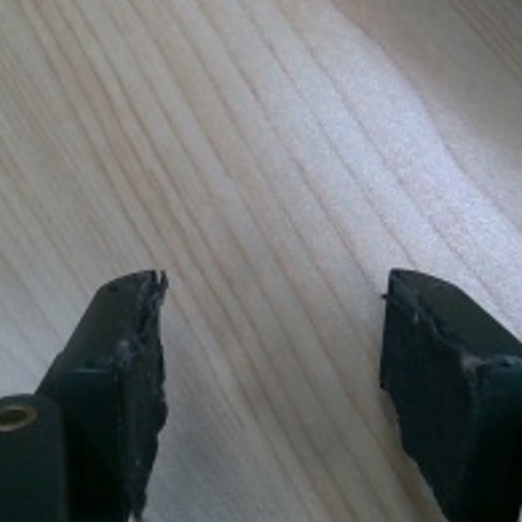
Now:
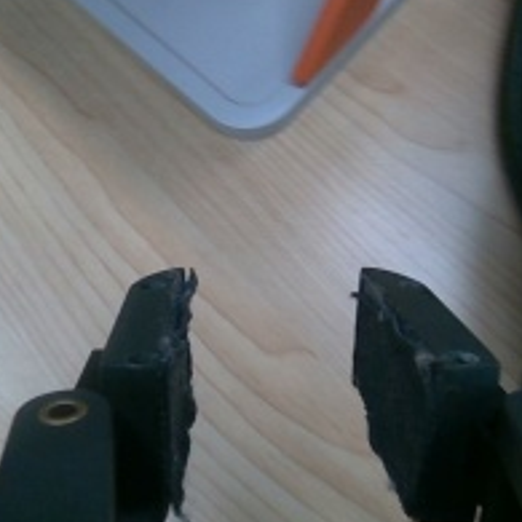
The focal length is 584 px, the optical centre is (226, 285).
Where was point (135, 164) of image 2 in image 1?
[501, 70]
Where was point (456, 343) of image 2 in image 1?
on the gripper
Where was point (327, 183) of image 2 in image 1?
out of view
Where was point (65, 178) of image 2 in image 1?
[347, 80]
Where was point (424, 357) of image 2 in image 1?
on the gripper
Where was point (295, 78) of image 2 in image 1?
out of view
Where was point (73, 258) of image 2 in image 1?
[346, 238]
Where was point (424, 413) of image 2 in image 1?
on the gripper
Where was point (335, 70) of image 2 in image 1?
out of view
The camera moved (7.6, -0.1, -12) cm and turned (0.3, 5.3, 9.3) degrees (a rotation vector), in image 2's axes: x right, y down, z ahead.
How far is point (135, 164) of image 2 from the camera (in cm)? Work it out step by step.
Match in image 1: (501, 70)
Lens distortion: small
Without the rotation = (501, 70) rotated by (-0.3, -5.3, -9.3) degrees = (401, 45)
Disparity in x = 401 − 135 = 266 px
Pixels from centre = 401 − 226 = 175 px
Depth = (focal length × move right − pixels from centre × move ahead) ÷ disparity = (584 × 7.6 − 175 × (-12)) ÷ 266 = (4438.4 − (-2100)) ÷ 266 = 6538.4 ÷ 266 = 24.6 cm
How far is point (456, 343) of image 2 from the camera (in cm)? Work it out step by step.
Match in image 1: it moves with the camera, so can't triangulate
Depth ≈ 7.7 cm
